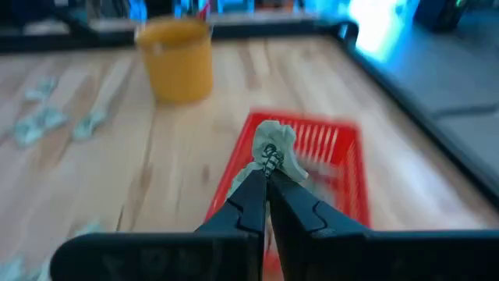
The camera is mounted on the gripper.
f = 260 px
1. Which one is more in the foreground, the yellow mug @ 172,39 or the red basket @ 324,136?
the red basket
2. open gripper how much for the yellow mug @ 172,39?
approx. 3.7 inches
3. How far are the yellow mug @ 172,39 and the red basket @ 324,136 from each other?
approx. 10.7 inches
